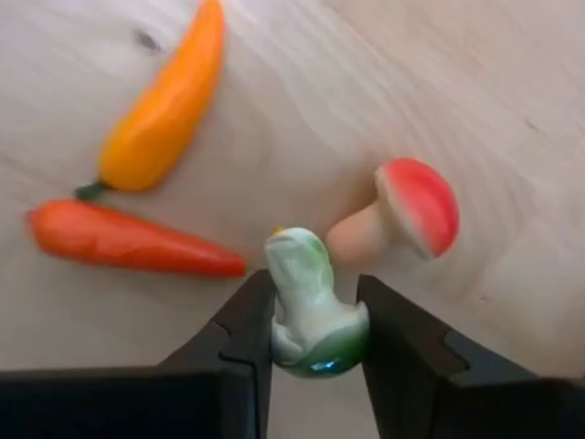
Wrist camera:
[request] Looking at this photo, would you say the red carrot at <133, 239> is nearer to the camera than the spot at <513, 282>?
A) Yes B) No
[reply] A)
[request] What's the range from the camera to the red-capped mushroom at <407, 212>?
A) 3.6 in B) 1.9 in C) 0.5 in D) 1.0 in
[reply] A)
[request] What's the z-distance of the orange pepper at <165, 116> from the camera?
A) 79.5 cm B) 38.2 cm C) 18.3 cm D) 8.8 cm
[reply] D)
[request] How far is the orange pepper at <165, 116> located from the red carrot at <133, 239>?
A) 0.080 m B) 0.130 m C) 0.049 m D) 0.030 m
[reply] D)
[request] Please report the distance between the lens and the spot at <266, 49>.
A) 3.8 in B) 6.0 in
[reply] A)
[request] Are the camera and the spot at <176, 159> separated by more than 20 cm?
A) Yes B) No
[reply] B)
